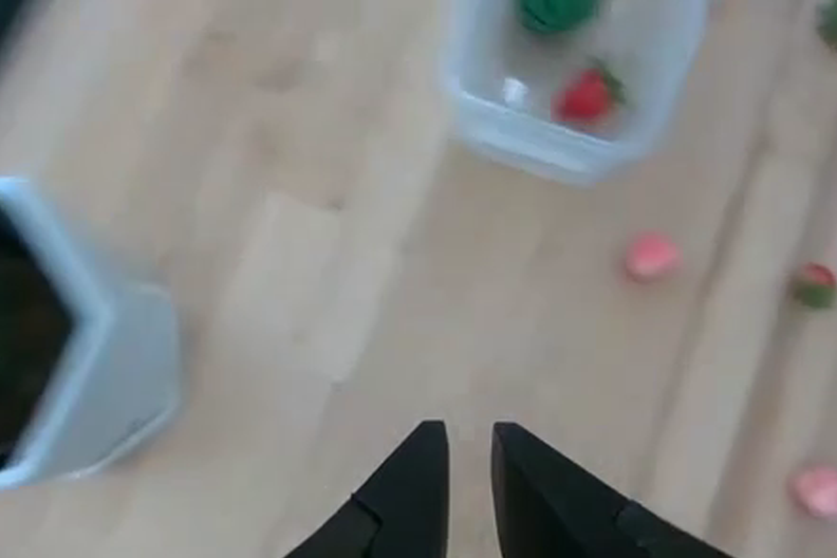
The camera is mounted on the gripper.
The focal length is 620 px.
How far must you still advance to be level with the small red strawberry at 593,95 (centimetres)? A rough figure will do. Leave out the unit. 32
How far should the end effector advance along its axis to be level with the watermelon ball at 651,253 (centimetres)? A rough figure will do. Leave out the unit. 27
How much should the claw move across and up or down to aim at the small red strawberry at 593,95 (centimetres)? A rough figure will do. right: 10; up: 7
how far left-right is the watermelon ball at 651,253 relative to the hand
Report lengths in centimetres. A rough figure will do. right: 13
